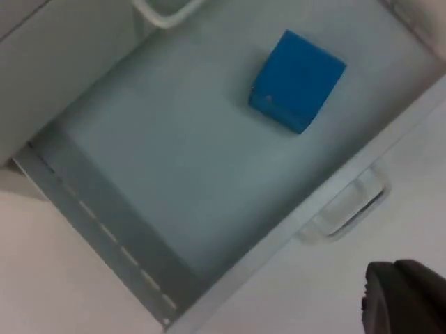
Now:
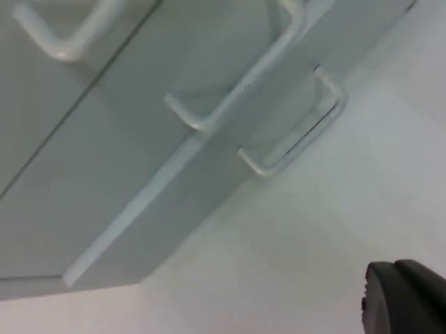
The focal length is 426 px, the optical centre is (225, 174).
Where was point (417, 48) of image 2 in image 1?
[311, 16]
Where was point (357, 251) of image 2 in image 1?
[263, 169]
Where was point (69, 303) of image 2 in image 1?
out of view
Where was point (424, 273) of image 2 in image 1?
on the gripper
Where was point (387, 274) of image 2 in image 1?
on the gripper
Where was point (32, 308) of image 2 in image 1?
out of view
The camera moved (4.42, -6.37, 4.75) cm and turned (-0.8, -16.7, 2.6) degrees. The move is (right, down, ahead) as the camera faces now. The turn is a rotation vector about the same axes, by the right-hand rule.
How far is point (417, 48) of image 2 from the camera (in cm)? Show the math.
Same point in image 1: (311, 16)
Lens distortion: small
Corrected for the turn = (311, 16) rotated by (0.8, 16.7, -2.6) degrees = (445, -16)
Parallax in y = -16 - 48 = -64 px
Pixels from centre = -16 - 174 = -190 px
Depth = (focal length × move down - pixels from centre × move ahead) / parallax = (426 × (-6.37) - (-190) × 4.75) / (-64) = (-2713.62 - (-902.5)) / (-64) = -1811.12 / (-64) = 28.3 cm
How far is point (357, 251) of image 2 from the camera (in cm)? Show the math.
Same point in image 1: (263, 169)
Lens distortion: small
Corrected for the turn = (263, 169) rotated by (0.8, 16.7, -2.6) degrees = (395, 158)
Parallax in y = 158 - 251 = -93 px
Pixels from centre = 158 - 174 = -16 px
Depth = (focal length × move down - pixels from centre × move ahead) / parallax = (426 × (-6.37) - (-16) × 4.75) / (-93) = (-2713.62 - (-76)) / (-93) = -2637.62 / (-93) = 28.4 cm
